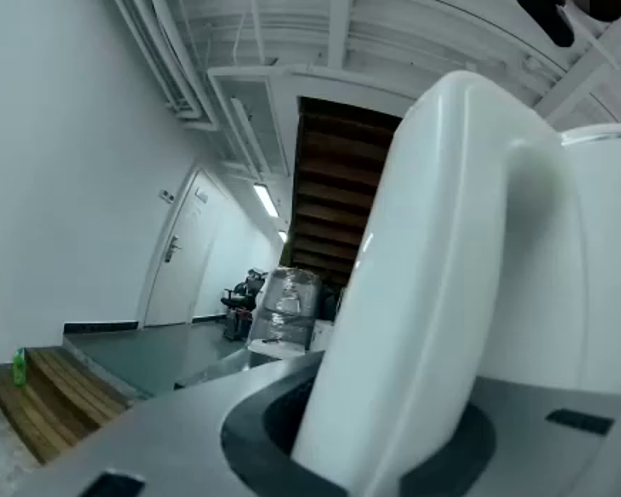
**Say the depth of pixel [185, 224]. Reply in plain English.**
I'd say 9.1 ft.

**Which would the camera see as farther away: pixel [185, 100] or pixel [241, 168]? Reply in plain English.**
That would be pixel [241, 168].

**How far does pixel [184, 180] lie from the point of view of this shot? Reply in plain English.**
That's 8.3 ft.

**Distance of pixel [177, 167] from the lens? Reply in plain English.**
Maybe 7.7 ft.

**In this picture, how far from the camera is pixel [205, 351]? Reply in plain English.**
About 8.0 ft.

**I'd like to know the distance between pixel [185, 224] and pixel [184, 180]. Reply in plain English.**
Close to 1.9 ft.

